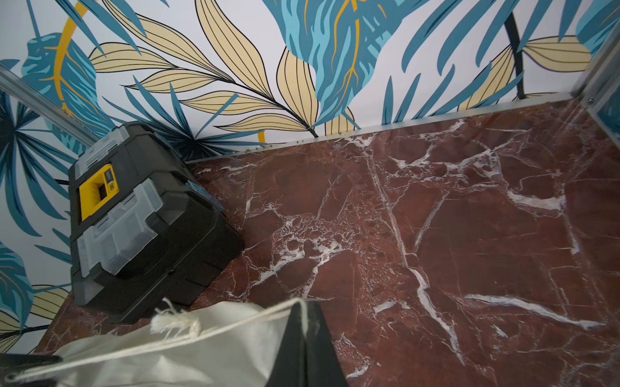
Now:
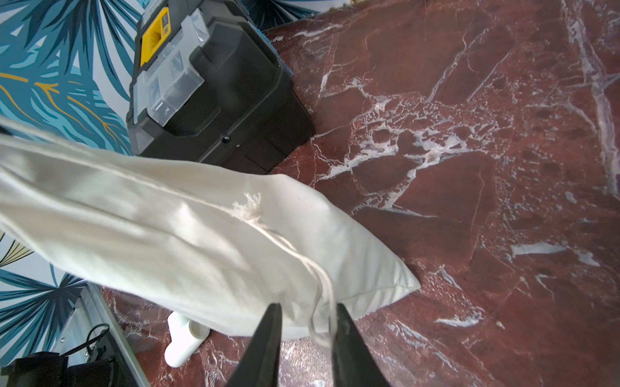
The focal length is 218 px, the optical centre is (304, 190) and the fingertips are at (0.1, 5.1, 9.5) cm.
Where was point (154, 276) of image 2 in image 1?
out of view
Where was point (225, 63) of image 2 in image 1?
[176, 221]
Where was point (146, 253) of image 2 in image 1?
out of view
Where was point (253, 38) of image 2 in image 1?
[196, 199]
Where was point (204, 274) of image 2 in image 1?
out of view
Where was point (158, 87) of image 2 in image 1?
[113, 244]
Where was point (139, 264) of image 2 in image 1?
out of view
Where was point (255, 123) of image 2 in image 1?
[197, 253]
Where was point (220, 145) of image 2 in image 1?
[166, 277]
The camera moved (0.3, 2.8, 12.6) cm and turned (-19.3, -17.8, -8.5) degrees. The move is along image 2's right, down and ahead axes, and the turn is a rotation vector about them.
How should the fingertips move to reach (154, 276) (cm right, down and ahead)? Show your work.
Match in image 1: out of view, so can't triangulate
Depth by eye ≈ 10.4 cm
Right of the camera ≈ -7.2 cm
Down from the camera ≈ 3.8 cm
Offset = (right, down, depth) − fingertips = (-7.2, 3.8, 10.4) − (0.1, 5.1, 9.5) = (-7.3, -1.3, 0.9) cm
Would closing now pinch that exact spot? no
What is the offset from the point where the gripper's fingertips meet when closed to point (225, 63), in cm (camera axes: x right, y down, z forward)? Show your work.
Match in image 1: (176, 221)
Lens distortion: small, but non-square pixels can throw off triangulation
Depth by eye ≈ 22.2 cm
Right of the camera ≈ -8.0 cm
Down from the camera ≈ -12.0 cm
Offset = (right, down, depth) − fingertips = (-8.0, -12.0, 22.2) − (0.1, 5.1, 9.5) = (-8.1, -17.1, 12.7) cm
Would closing now pinch that exact spot? no
